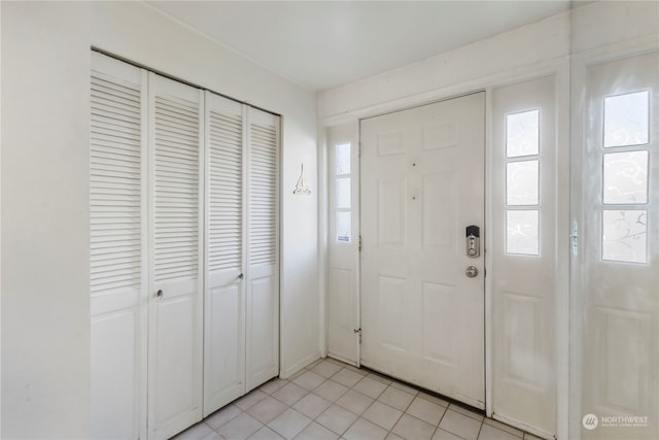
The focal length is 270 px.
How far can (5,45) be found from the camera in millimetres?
744

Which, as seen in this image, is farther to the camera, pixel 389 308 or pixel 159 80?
pixel 389 308

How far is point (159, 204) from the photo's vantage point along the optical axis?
147 centimetres

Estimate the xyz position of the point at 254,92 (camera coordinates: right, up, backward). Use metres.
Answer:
(-0.53, 0.91, -1.90)

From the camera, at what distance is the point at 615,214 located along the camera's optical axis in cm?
38

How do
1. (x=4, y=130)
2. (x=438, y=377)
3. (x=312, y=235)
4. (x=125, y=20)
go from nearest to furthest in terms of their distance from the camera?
1. (x=4, y=130)
2. (x=125, y=20)
3. (x=438, y=377)
4. (x=312, y=235)

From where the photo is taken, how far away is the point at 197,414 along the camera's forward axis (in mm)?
1628

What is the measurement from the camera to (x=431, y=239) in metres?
1.89

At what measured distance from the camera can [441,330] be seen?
1868mm

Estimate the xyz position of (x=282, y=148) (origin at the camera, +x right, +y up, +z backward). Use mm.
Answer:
(-370, 562, -2113)

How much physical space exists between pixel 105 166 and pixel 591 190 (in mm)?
1748

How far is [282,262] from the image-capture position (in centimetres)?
212

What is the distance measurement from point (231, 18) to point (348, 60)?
2.60 ft

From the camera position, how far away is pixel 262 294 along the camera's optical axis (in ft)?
6.63

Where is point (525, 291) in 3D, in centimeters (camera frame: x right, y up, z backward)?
(115, -42, -157)

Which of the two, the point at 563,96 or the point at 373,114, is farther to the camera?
the point at 373,114

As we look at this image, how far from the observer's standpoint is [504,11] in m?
1.41

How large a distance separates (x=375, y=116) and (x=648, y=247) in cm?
202

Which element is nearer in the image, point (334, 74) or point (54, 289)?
point (54, 289)

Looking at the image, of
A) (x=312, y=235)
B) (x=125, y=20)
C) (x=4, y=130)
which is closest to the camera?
(x=4, y=130)

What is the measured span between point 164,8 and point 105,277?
140 cm

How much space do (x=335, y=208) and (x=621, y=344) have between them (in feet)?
6.78

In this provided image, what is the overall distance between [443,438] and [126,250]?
200cm
